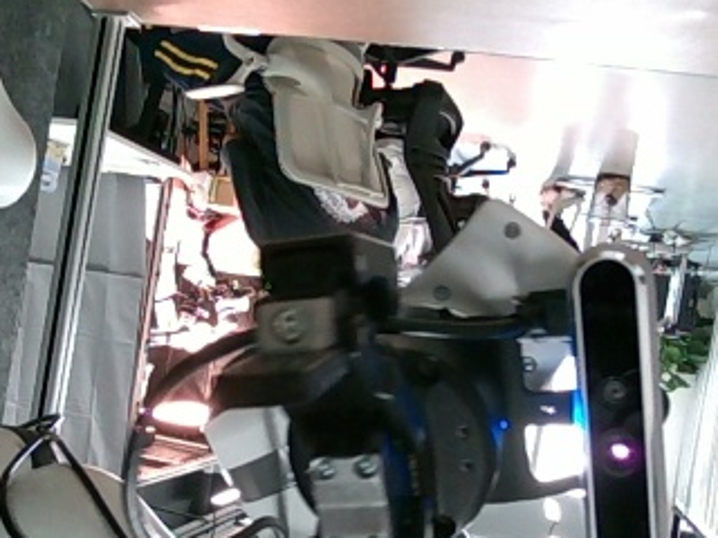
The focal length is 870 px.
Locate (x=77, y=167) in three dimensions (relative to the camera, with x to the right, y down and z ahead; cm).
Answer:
(-47.3, -16.9, 145.5)

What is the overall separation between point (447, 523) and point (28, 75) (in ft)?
4.357

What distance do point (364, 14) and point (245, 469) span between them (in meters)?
1.159

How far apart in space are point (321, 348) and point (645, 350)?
3.76 inches

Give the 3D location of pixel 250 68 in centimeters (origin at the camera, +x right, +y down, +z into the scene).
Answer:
(-28.4, -51.4, 229.3)

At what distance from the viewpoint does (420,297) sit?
29.4 cm

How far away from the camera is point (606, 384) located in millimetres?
263

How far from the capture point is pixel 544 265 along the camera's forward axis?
0.289 metres

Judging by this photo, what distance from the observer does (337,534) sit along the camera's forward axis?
25.9 centimetres

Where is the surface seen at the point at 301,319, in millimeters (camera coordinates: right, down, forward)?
(-18, 16, 267)

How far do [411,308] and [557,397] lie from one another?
56 mm

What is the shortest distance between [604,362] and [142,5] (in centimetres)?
134.9

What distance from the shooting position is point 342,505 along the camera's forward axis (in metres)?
0.259

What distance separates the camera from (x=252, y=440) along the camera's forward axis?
10.57 inches

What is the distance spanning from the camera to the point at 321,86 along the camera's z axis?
234.2cm

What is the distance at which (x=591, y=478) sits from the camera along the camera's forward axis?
26.5cm

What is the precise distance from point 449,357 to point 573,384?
4.1cm

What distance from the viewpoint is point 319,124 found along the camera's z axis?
2.311 m
